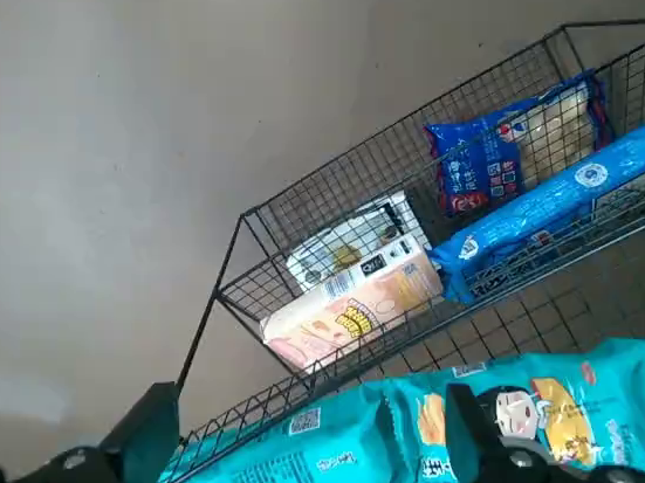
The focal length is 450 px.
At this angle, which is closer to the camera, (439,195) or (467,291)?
(467,291)

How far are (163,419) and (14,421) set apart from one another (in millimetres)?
716

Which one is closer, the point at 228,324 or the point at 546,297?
the point at 546,297

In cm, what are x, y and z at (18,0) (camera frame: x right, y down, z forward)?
(-37.3, -29.6, 55.9)

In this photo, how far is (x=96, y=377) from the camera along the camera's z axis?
0.652 meters

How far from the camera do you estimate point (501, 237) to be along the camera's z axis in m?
0.349

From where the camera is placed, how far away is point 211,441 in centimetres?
22.3

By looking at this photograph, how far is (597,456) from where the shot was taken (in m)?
0.169

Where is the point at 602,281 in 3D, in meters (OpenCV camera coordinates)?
(0.346, 0.049, 0.546)

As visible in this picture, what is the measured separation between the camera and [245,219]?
1.907ft

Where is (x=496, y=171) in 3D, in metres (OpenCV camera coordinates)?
(0.190, -0.077, 0.484)

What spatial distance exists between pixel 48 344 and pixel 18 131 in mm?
293

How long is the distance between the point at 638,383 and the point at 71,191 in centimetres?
63.5

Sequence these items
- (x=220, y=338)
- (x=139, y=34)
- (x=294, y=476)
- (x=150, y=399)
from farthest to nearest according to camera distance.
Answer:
1. (x=220, y=338)
2. (x=139, y=34)
3. (x=294, y=476)
4. (x=150, y=399)

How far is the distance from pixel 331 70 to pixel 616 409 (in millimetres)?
465

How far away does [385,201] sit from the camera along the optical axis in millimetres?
533

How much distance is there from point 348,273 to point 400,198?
0.169 meters

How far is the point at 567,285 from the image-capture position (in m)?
0.551

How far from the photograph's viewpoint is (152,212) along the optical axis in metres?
0.596

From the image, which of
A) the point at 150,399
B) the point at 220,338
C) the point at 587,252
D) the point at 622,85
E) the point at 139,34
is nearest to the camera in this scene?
the point at 150,399

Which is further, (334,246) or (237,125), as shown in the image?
(237,125)

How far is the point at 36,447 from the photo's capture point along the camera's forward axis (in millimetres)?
687

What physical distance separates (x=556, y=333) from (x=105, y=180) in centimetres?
61.1
